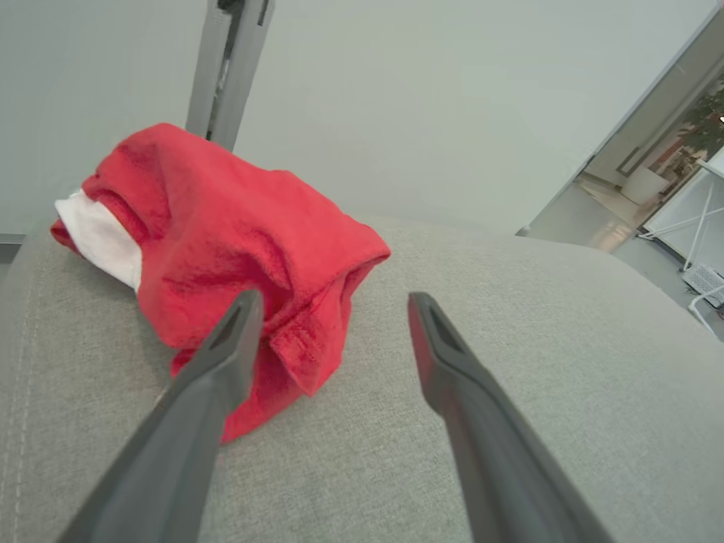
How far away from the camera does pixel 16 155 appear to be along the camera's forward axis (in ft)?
1.455

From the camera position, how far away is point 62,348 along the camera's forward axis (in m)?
0.191

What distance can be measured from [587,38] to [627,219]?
3.738 metres

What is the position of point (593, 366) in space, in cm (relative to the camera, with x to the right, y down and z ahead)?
(22.8, 9.4, 38.7)

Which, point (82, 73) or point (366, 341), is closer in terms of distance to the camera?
point (366, 341)

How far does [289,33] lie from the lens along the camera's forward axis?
0.506 metres

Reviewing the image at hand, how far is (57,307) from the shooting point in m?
0.209

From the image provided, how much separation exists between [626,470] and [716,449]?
19.2 cm

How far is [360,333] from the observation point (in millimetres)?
270

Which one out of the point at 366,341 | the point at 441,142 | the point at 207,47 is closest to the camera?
the point at 366,341

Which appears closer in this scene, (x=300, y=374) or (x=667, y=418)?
(x=300, y=374)

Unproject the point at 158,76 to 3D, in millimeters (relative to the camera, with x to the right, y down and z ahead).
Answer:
(-273, -265, 466)

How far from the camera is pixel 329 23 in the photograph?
0.519 metres

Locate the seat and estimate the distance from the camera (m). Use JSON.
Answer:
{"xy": [517, 376], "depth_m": 0.315}

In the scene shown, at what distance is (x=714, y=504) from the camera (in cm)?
32.8

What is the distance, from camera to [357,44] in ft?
1.835

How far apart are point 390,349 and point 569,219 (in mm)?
3207

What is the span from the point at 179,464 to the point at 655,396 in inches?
19.41
